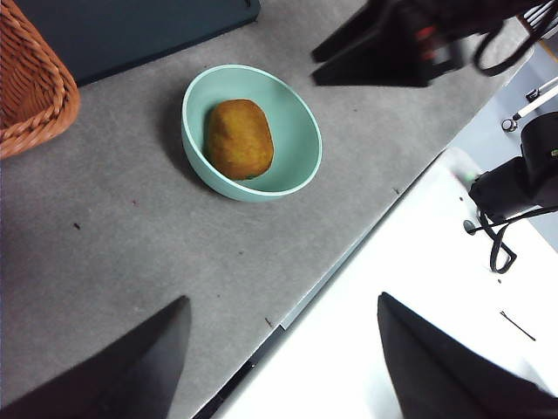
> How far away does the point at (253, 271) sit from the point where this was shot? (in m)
~0.327 metres
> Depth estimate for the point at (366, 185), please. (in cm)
~42.7 centimetres
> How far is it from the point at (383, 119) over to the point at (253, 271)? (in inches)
~10.6 inches
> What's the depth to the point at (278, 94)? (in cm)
~35.7 centimetres
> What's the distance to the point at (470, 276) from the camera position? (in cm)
~43.9 centimetres
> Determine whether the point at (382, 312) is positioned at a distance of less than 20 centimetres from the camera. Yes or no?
yes
